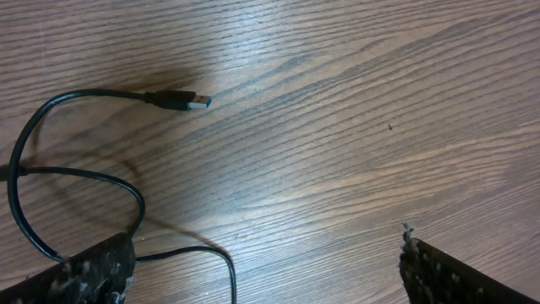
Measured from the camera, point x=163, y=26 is 7.8 in away.
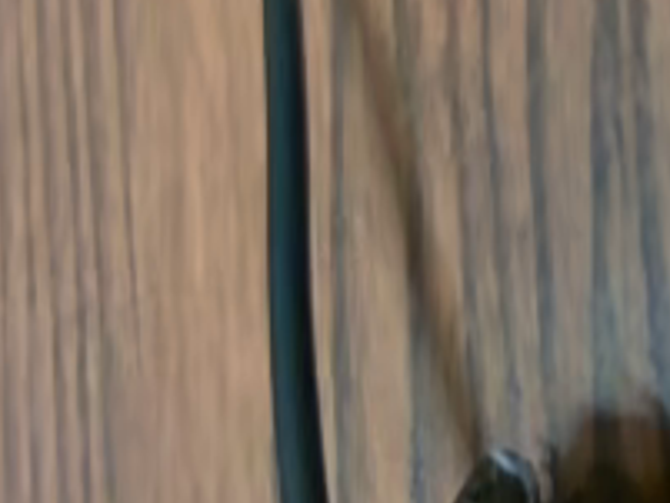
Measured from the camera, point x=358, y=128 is 4.9 in away.
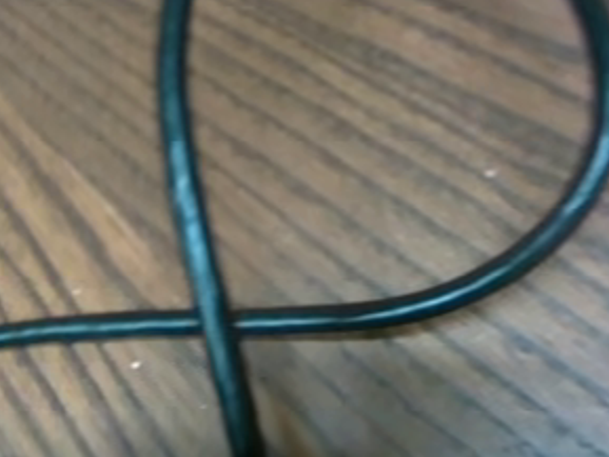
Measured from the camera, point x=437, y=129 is 5.2 in away.
